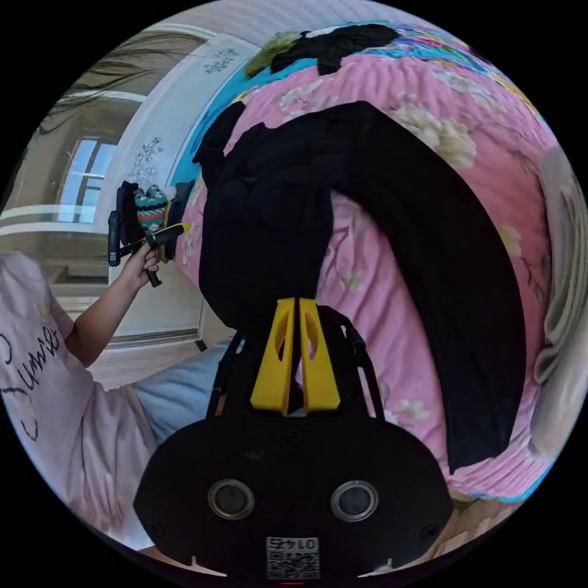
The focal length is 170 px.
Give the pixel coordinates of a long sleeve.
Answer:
[453, 294]

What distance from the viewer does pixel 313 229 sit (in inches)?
10.80

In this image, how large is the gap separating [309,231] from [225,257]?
25.9 centimetres

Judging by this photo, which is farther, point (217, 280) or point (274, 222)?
point (217, 280)

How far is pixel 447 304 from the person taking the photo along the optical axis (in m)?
0.17

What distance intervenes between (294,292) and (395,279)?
0.17 m

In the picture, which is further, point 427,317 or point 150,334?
point 150,334

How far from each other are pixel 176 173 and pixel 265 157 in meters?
1.09

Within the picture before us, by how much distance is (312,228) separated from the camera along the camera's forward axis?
27.4cm

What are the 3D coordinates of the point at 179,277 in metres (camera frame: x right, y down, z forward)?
(-1.143, -0.229, 1.462)

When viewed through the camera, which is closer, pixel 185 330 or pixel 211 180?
pixel 211 180

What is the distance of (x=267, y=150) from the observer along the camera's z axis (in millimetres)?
330

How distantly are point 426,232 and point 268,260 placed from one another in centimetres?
27.8

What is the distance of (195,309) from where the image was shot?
180.7 cm

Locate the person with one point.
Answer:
(55,380)

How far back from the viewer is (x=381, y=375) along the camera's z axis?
0.22 m

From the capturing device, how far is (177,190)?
708mm

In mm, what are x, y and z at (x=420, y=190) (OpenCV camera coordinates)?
(179, -156, 176)

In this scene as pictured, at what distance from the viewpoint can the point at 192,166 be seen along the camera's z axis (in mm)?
706
